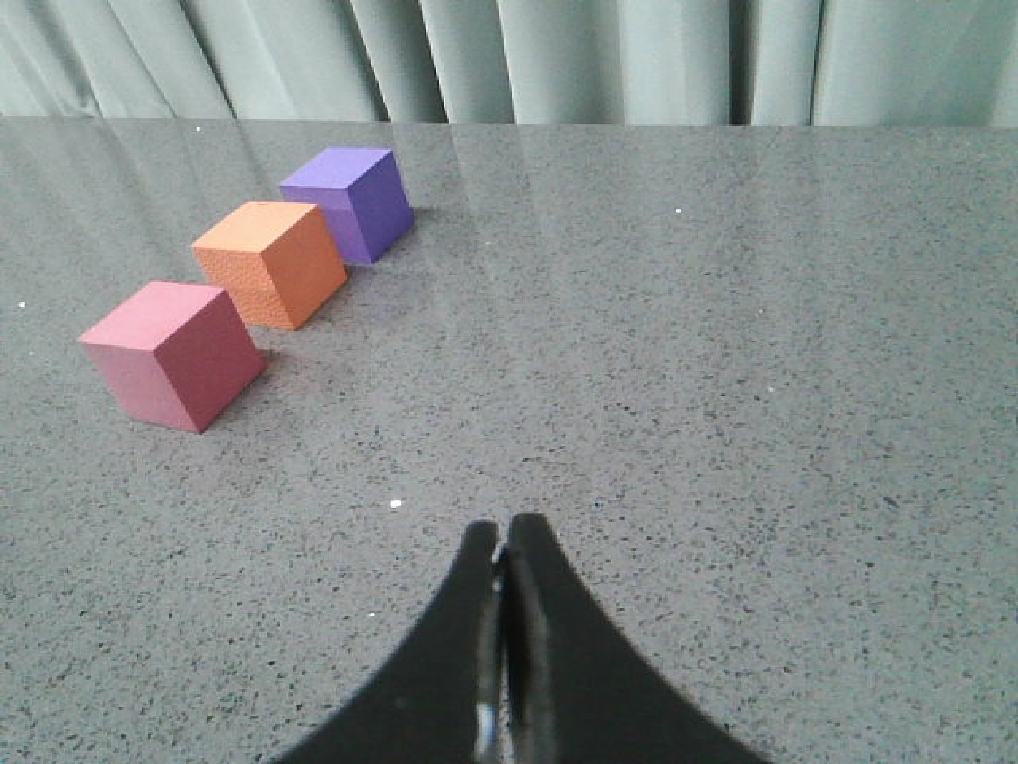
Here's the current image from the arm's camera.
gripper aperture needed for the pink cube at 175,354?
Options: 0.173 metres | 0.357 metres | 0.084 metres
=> 0.084 metres
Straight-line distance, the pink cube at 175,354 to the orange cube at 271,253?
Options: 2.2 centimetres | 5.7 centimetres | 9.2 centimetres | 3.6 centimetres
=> 9.2 centimetres
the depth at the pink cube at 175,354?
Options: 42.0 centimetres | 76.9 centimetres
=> 42.0 centimetres
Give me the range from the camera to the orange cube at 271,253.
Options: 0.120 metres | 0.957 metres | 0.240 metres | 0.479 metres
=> 0.479 metres
